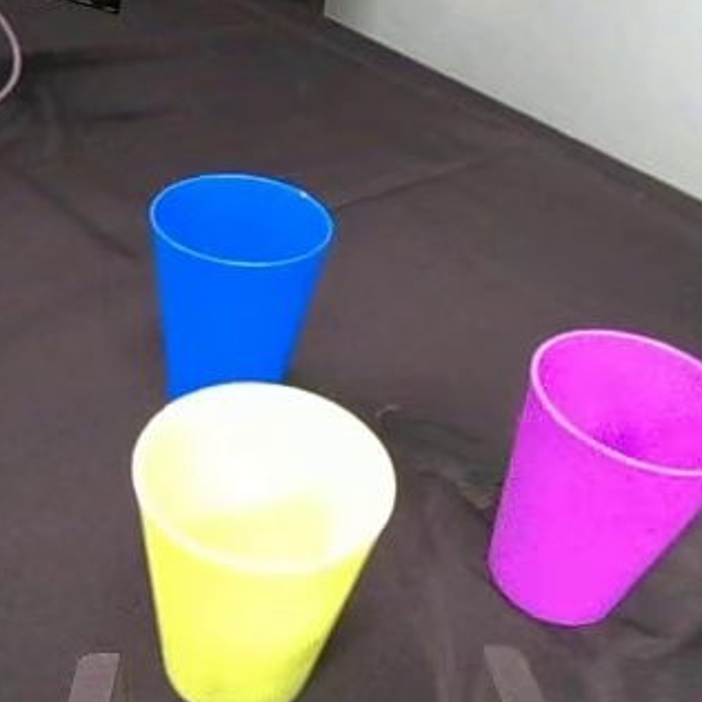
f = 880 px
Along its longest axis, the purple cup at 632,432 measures 3.6 in.
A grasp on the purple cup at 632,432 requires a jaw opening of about 2.2 in.
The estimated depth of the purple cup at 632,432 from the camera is 11.3 in.
